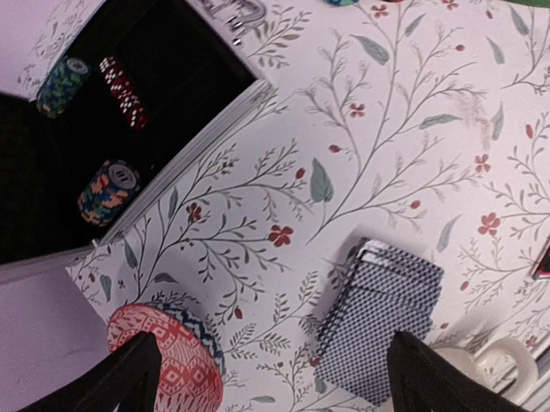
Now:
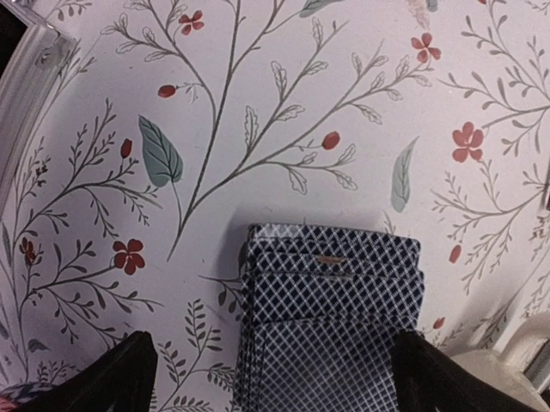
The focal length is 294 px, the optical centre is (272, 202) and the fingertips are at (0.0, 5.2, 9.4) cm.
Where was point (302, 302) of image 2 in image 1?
[378, 283]
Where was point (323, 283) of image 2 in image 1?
[390, 276]
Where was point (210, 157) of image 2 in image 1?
[350, 194]
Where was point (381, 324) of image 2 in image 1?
[413, 309]
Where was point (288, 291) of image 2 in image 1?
[372, 275]
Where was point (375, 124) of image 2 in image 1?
[441, 201]
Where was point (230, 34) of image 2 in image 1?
[378, 127]
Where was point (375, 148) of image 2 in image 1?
[436, 214]
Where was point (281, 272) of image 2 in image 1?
[372, 265]
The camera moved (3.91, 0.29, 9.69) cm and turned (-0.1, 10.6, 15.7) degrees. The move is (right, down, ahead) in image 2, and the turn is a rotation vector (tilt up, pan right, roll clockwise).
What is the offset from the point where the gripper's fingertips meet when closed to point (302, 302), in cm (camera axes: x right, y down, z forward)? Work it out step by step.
In image 1: (378, 283)
Lens distortion: small
With the camera's turn undone = (378, 283) rotated by (0.1, -10.6, -15.7) degrees = (337, 255)
Shift in y = 255 - 302 = -47 px
Pixels from centre = 255 - 202 = 53 px
Depth = (focal length * move down - pixels from centre * move ahead) / shift = (294 * 0.29 - 53 * 9.69) / (-47) = (85.26 - 513.57) / (-47) = -428.31 / (-47) = 9.1 cm
Right of the camera ≈ 1.0 cm
Down from the camera ≈ 3.3 cm
Offset = (right, down, depth) - fingertips = (1.0, 3.3, 9.1) - (0.0, 5.2, 9.4) = (1.0, -1.9, -0.3) cm
Between the fingers? no
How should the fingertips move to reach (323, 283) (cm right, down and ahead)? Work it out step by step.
In image 1: (390, 276)
Lens distortion: significant, but it mostly cancels in the depth
With the camera's turn undone = (390, 276) rotated by (0.1, -10.6, -15.7) degrees = (345, 246)
Shift in y = 246 - 283 = -37 px
Pixels from centre = 246 - 202 = 44 px
Depth = (focal length * move down - pixels from centre * move ahead) / shift = (294 * 0.29 - 44 * 9.69) / (-37) = (85.26 - 426.36) / (-37) = -341.1 / (-37) = 9.2 cm
Right of the camera = (x - centre x) * depth / focal length = (323 - 272) * 9.2 / 294 = 1.6 cm
Down from the camera = (y - centre y) * depth / focal length = (283 - 202) * 9.2 / 294 = 2.5 cm
Offset = (right, down, depth) - fingertips = (1.6, 2.5, 9.2) - (0.0, 5.2, 9.4) = (1.6, -2.7, -0.2) cm
Between the fingers? no
